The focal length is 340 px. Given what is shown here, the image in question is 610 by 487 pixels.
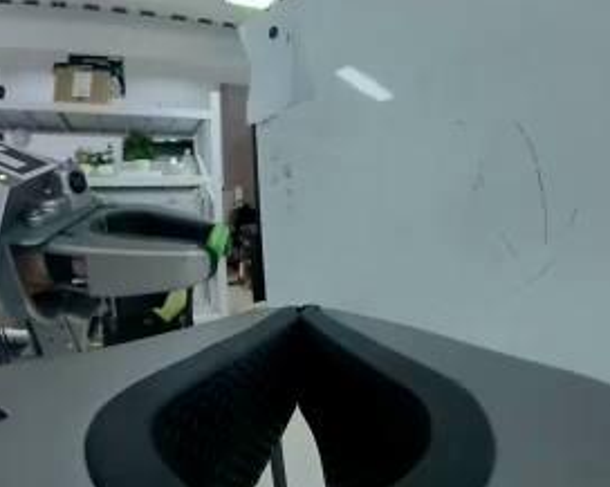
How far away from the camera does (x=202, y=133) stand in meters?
2.16

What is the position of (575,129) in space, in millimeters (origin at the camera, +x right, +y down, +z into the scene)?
(315, -111, 316)

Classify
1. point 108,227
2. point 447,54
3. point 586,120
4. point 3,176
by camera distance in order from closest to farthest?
point 3,176 < point 108,227 < point 586,120 < point 447,54

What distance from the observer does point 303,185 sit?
0.69 metres

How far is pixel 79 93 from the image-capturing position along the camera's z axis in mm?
1630

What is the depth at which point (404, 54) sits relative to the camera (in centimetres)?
46.4

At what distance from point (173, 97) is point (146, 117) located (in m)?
0.90

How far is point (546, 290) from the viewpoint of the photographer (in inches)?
14.92

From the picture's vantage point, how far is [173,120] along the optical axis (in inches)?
78.21

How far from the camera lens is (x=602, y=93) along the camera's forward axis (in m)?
0.28

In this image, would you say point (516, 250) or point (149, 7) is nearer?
point (516, 250)

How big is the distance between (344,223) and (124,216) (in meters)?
0.43

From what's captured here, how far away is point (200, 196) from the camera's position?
2275 mm

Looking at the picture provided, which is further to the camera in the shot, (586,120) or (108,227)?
(586,120)

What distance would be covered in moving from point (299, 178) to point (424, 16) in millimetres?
401

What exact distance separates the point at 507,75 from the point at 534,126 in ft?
0.25

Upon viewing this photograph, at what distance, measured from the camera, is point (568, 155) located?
1.081 ft

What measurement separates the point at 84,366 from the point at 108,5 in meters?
3.06

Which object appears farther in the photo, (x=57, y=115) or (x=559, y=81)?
(x=57, y=115)

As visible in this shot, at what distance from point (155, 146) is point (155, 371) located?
2.26 m

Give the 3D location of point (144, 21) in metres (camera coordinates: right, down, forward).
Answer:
(-1.370, -1.753, 2.226)

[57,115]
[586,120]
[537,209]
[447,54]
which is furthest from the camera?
[57,115]

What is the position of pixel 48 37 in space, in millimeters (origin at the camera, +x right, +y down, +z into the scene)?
(-2059, -1458, 1926)
